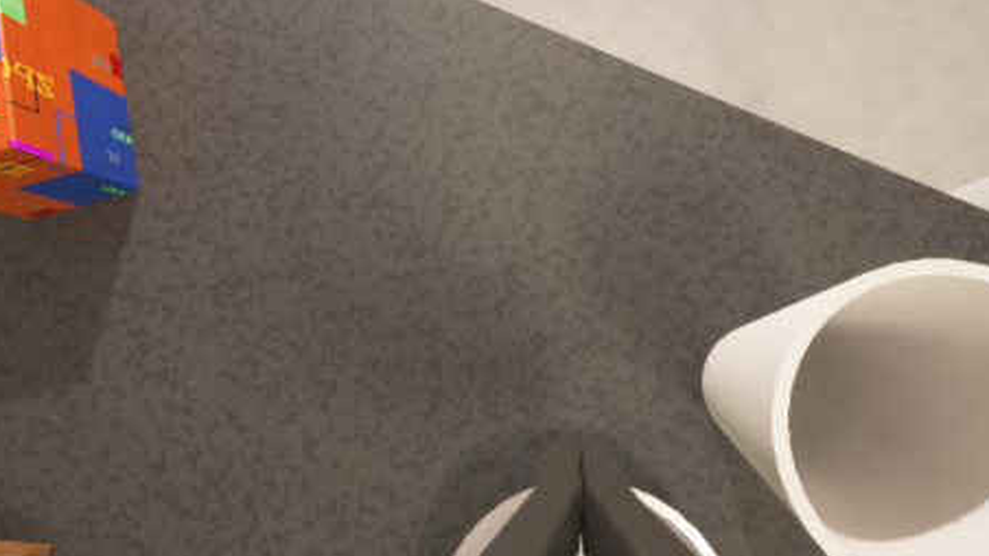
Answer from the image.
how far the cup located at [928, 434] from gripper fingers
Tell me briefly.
My estimate: 9.8 cm.
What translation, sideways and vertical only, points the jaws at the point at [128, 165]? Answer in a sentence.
Shift 19.2 cm to the left and 9.7 cm up.
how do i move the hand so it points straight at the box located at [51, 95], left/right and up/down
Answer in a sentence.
Adjust 19.8 cm to the left and 12.1 cm up.
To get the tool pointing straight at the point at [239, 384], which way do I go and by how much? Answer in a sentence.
Adjust 13.7 cm to the left and 0.7 cm up.
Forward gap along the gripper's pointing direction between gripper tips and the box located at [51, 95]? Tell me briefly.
5.6 cm from the fingertips.
